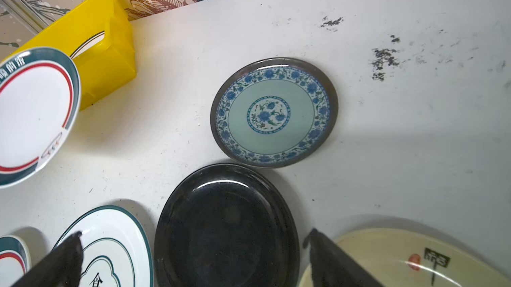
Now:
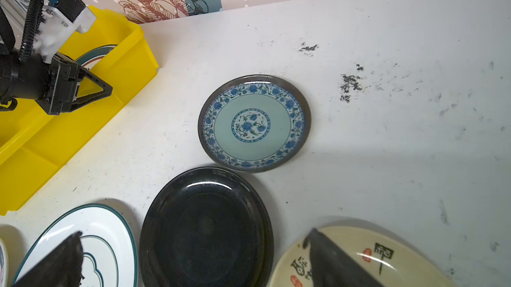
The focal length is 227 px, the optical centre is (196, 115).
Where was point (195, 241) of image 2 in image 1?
[212, 244]
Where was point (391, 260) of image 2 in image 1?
[446, 269]
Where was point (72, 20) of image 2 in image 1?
moved
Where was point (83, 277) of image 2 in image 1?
[101, 280]
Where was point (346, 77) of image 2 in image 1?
[378, 52]
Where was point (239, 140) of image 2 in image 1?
[256, 132]
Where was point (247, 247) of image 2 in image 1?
[269, 252]
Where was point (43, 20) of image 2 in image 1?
moved
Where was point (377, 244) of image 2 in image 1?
[428, 250]
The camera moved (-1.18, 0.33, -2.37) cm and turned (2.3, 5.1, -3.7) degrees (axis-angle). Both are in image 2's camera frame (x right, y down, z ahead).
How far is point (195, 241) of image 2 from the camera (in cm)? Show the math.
Same point in image 1: (212, 244)
Lens distortion: small, but non-square pixels can throw off triangulation
Depth by eye ≈ 26.2 cm
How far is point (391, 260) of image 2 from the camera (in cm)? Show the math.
Same point in image 1: (446, 269)
Lens distortion: small, but non-square pixels can throw off triangulation
Depth by eye ≈ 19.6 cm
